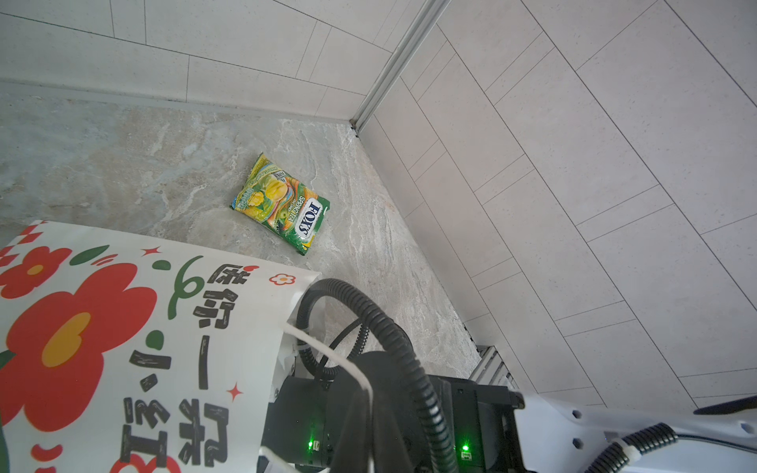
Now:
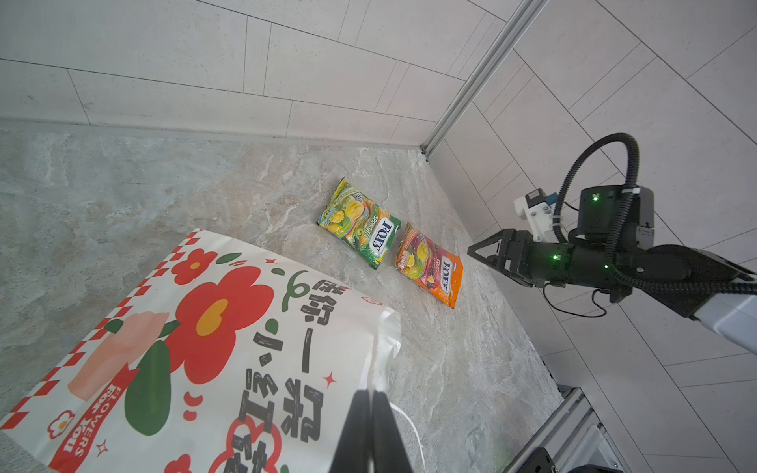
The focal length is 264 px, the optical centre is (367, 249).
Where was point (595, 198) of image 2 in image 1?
moved
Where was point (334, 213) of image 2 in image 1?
[252, 194]
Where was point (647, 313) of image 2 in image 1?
[543, 278]
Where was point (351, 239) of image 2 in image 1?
[274, 223]
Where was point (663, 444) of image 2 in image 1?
[552, 381]
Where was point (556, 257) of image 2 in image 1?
moved
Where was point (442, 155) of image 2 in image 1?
[373, 131]
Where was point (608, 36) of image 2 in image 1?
[517, 22]
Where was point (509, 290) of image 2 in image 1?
[436, 265]
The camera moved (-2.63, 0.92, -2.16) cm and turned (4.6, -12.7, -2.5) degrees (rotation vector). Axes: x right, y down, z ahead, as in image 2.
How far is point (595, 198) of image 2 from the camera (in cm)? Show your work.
In image 1: it moved, so can't triangulate
Depth: about 34.1 cm
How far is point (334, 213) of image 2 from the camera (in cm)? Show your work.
In image 1: (252, 194)
Lens distortion: small
Corrected for the turn = (252, 194) rotated by (-4.6, 12.7, 2.5) degrees = (319, 215)
Parallax in x = 319 - 334 = -15 px
Pixels from centre = 319 - 367 = -48 px
Depth = (focal length * move right - pixels from centre * move ahead) / parallax = (264 * (-2.63) - (-48) * (-2.16)) / (-15) = (-694.32 - 103.68) / (-15) = -798 / (-15) = 53.2 cm
